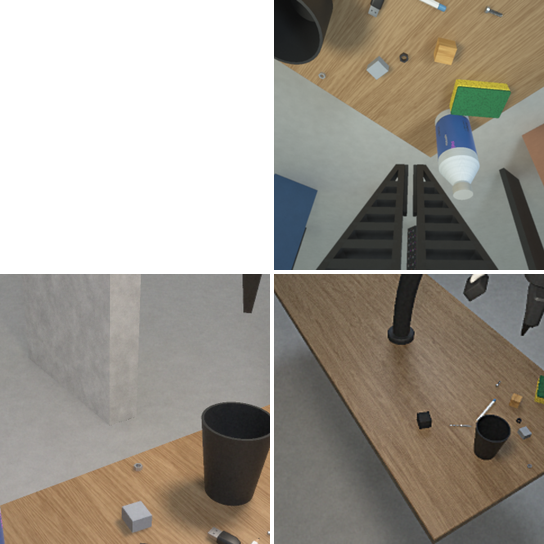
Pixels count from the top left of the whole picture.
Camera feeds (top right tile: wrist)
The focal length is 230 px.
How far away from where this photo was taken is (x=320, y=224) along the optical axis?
2554 millimetres

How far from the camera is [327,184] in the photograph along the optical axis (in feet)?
6.48

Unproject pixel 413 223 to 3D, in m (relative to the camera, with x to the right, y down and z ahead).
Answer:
(0.045, 0.946, 2.499)

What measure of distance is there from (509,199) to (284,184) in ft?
5.57

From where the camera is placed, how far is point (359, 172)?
1.84 meters

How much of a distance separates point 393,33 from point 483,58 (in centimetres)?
14.6

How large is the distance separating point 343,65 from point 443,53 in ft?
0.54

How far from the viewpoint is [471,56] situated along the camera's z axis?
1.197ft

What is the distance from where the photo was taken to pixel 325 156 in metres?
1.71

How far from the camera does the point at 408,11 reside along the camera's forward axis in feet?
1.05

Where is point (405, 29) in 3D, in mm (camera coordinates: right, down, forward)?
(-4, -153, 338)

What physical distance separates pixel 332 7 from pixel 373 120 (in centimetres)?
20.9

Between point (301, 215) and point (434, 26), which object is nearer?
point (434, 26)

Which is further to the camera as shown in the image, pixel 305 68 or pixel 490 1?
pixel 305 68

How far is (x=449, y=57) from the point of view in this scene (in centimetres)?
33.9

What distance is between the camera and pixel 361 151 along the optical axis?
1.66 m

